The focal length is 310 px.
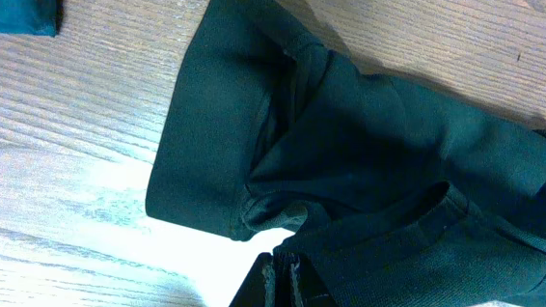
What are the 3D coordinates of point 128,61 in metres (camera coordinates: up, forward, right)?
(0.062, 0.216, -0.098)

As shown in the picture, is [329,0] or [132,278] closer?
[329,0]

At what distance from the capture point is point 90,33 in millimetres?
211

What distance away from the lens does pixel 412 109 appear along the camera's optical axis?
9.04 inches

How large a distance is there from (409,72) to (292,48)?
0.306ft

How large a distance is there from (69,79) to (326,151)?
0.18m

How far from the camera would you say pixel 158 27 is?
214 millimetres

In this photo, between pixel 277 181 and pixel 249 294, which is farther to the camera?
pixel 277 181

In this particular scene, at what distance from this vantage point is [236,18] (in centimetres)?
21.6

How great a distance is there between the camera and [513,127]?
0.24 metres

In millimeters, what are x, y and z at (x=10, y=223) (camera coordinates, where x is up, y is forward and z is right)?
(-50, 227, -188)

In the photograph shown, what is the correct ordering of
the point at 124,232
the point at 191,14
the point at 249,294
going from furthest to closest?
1. the point at 124,232
2. the point at 191,14
3. the point at 249,294

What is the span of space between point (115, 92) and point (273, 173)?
12.3cm

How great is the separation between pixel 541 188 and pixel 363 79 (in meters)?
0.19

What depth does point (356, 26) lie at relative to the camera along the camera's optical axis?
22.4cm

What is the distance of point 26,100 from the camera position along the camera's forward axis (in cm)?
21.4

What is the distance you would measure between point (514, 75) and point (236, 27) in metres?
0.22

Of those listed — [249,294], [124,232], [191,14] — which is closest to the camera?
[249,294]

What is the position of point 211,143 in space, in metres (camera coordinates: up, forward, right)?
(0.007, 0.228, -0.044)

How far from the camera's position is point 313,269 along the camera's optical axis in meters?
0.08

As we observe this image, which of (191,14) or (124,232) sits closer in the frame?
(191,14)

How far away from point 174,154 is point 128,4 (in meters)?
0.10

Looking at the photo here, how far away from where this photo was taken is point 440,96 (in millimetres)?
231
